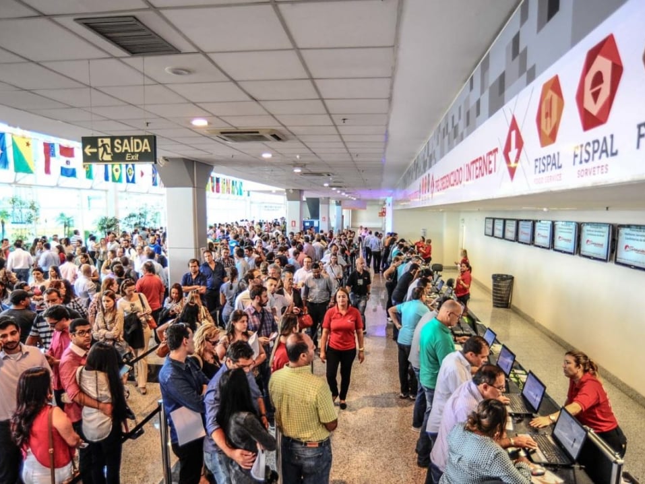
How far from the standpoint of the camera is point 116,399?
3193mm

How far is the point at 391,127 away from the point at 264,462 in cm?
554

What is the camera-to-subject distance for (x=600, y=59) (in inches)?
61.6

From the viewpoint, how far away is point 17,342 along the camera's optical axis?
3.31 metres

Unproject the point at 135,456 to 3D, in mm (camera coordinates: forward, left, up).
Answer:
(4199, 1989, -2279)

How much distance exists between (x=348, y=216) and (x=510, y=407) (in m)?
49.4

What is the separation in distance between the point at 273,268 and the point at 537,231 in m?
7.05

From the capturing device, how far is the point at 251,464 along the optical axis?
2.59 meters

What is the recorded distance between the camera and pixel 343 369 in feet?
16.9

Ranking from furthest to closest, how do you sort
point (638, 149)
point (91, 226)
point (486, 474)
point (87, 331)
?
point (91, 226) → point (87, 331) → point (486, 474) → point (638, 149)

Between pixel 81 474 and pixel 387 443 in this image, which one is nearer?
pixel 81 474

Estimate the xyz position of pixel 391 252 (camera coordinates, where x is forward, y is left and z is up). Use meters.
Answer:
(11.86, -2.07, -0.31)

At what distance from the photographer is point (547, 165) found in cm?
204

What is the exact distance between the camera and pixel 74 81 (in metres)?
4.39

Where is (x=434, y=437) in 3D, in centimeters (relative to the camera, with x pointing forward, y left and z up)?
(366, -104, -181)

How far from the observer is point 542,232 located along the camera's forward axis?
9343 mm

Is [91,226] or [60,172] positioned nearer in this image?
[60,172]

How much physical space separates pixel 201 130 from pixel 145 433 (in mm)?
4764

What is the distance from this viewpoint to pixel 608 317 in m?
6.68

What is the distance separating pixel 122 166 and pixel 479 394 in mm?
17006

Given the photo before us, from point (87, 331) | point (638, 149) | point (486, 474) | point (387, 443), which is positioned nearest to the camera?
point (638, 149)

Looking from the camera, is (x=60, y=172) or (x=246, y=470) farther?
(x=60, y=172)

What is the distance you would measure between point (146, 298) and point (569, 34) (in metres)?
6.62
